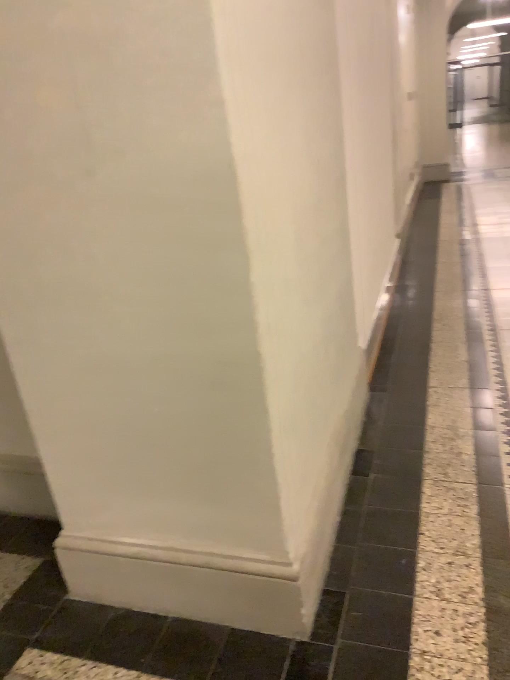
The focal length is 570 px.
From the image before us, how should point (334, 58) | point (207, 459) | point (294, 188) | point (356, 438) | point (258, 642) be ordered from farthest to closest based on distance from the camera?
1. point (334, 58)
2. point (356, 438)
3. point (294, 188)
4. point (258, 642)
5. point (207, 459)

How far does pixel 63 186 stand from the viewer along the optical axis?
52.5 inches

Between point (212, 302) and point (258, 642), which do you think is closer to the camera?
point (212, 302)

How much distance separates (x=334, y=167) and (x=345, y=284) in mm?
600

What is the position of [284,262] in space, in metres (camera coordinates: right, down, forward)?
(0.10, -0.22, 1.78)

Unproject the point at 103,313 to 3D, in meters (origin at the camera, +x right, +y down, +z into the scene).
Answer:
(-0.38, -0.05, 1.45)

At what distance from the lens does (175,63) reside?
1150 millimetres

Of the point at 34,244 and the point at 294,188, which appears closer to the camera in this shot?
the point at 34,244

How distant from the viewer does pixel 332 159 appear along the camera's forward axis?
111 inches

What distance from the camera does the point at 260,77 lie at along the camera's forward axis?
1.55 metres

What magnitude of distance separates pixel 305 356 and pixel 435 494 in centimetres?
74

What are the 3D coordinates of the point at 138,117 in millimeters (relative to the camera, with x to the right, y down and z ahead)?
(-248, -463, 1214)

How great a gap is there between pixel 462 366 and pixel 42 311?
7.78ft

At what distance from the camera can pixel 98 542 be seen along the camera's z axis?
1783 mm

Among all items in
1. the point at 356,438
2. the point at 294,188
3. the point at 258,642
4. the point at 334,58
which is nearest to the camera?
the point at 258,642

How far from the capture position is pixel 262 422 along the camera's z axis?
4.82ft

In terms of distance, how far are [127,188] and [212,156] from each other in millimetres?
219

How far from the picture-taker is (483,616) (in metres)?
1.67

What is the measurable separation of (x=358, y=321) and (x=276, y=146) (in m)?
2.08

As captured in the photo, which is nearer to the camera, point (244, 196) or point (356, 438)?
point (244, 196)

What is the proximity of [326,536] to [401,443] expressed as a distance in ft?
2.13

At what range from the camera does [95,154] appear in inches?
50.2

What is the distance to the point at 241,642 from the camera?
1663mm
